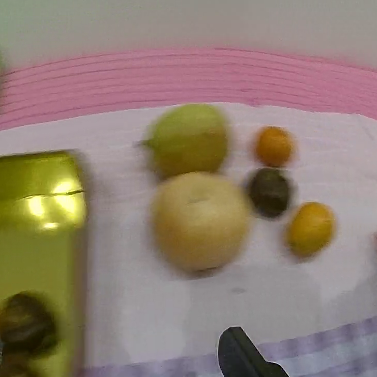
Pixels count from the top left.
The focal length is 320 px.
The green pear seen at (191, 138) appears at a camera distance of 22.8cm.
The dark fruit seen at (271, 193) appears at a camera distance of 24.2cm.
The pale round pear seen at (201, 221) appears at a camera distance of 19.1cm.
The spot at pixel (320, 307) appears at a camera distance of 20.8cm.
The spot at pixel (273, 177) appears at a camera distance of 25.1cm.
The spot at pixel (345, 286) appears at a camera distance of 22.2cm.
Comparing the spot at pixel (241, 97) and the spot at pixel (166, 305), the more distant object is the spot at pixel (241, 97).
